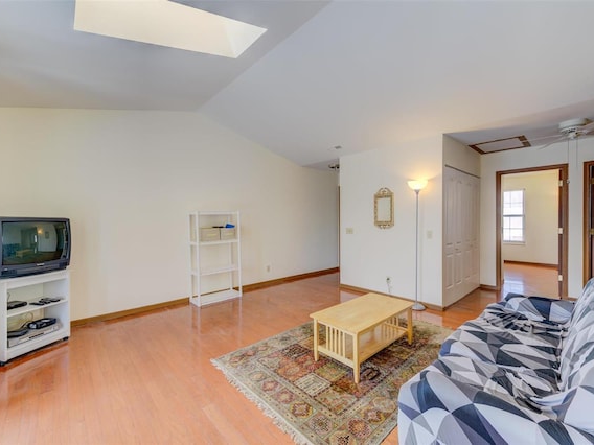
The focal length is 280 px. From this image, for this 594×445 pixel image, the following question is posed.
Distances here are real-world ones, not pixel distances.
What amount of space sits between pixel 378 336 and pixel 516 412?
1.91 m

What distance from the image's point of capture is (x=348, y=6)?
2219 millimetres

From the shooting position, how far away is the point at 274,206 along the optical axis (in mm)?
5567

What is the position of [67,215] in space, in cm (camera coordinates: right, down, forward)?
(-288, -8, 337)

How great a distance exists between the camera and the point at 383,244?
15.1 feet

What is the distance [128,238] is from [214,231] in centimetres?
122

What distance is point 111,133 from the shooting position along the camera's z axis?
3682mm

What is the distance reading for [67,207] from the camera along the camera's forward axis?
337 cm

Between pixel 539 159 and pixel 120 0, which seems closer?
pixel 120 0

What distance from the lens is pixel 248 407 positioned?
1990mm

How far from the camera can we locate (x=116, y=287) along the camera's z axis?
12.2 ft

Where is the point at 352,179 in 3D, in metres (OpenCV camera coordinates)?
(0.97, -0.77, 4.98)

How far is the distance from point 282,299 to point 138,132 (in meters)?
3.33

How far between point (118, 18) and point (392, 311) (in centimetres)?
342

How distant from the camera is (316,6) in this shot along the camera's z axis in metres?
2.23

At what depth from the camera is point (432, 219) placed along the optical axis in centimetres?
405

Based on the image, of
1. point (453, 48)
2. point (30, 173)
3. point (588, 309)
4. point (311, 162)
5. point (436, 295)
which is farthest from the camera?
point (311, 162)

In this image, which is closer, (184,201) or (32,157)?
(32,157)

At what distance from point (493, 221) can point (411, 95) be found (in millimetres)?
3208

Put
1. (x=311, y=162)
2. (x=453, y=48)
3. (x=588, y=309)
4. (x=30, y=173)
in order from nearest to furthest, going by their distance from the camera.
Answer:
(x=588, y=309), (x=453, y=48), (x=30, y=173), (x=311, y=162)

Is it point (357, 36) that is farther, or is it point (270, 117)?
point (270, 117)

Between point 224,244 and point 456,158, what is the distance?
12.9 feet

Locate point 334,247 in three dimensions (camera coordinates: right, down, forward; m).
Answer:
(0.88, 0.60, 6.85)
